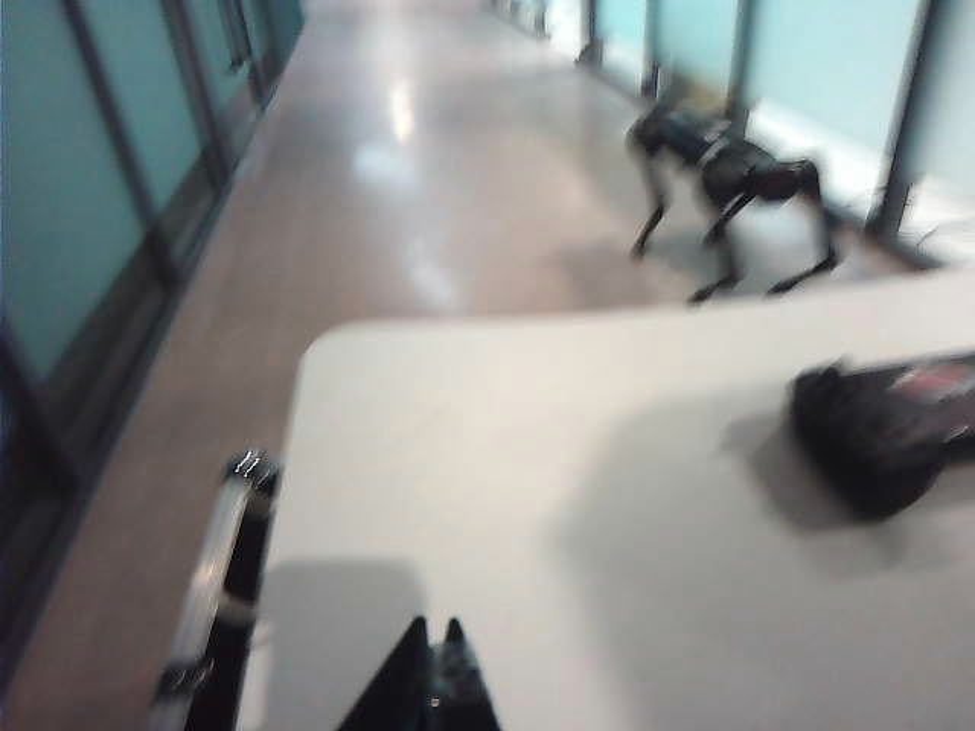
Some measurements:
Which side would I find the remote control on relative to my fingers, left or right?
Right.
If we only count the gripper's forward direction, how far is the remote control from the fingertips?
Approx. 27.5 centimetres.
